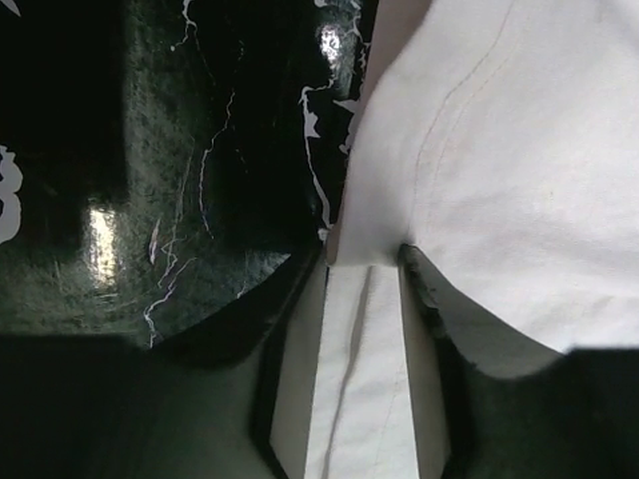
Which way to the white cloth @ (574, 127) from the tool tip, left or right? Right
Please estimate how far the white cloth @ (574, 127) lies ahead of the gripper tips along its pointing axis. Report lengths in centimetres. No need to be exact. 3cm
